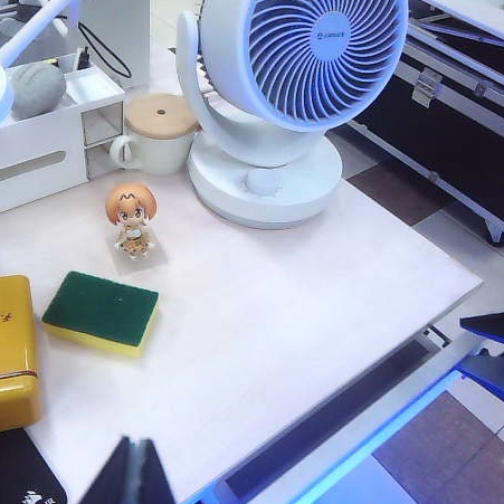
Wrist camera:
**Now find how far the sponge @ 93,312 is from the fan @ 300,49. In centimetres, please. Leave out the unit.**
33.7

